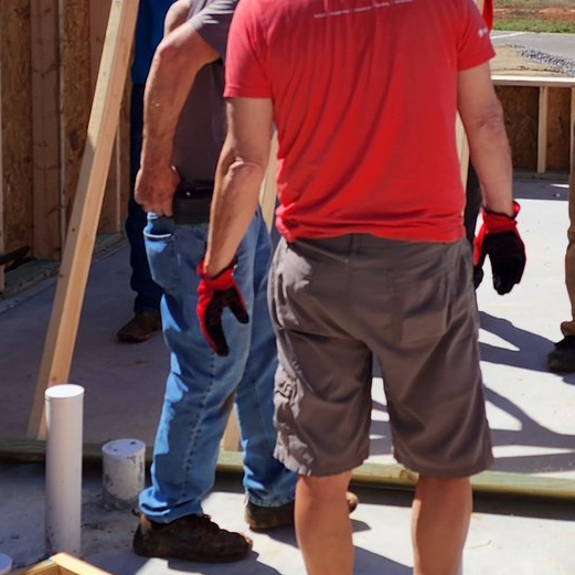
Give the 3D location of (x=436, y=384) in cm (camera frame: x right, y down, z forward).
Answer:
(31, 20, 309)

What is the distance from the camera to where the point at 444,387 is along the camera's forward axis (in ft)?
10.1

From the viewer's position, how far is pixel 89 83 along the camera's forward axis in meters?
8.41

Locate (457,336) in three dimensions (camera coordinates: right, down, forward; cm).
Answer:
(36, 10, 310)

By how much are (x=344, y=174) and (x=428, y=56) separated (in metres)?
0.29

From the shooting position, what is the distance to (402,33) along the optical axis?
2898mm

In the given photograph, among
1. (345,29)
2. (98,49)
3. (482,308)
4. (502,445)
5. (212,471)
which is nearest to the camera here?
(345,29)

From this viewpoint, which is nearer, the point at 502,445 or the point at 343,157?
the point at 343,157

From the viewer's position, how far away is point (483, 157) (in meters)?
3.17

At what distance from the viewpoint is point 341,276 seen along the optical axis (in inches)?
119

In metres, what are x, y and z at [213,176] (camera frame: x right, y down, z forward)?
(-0.21, -0.32, 4.23)

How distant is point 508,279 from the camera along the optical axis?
337 cm

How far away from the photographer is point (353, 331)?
305cm

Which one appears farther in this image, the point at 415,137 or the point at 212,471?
the point at 212,471

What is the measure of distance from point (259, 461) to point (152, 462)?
0.37 m

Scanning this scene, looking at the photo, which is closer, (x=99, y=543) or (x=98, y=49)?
(x=99, y=543)

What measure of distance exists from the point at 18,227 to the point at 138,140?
124 centimetres

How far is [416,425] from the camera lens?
3123mm

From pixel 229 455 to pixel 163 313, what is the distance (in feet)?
2.59

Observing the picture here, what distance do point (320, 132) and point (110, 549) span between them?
1872 millimetres

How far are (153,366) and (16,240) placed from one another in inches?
79.2

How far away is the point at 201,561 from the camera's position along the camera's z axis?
4.26 m

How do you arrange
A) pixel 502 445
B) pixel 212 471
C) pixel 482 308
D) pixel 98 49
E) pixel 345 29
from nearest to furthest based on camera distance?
pixel 345 29, pixel 212 471, pixel 502 445, pixel 482 308, pixel 98 49
